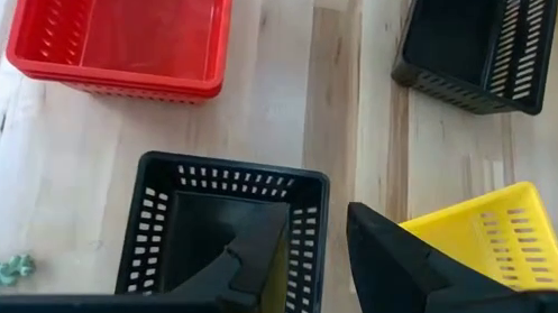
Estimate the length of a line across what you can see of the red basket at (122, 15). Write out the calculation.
Physical size: about 11.5 cm
Edges: (17, 7), (228, 29)
Size in the image = sqrt((228 - 17)^2 + (29 - 7)^2) = 212 px
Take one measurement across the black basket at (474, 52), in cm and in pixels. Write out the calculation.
Physical size: about 11.4 cm
Edges: (409, 15), (551, 38)
Size in the image = sqrt((551 - 409)^2 + (38 - 15)^2) = 144 px
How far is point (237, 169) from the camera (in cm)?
22.3
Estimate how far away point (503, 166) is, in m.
0.313
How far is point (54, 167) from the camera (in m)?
0.250
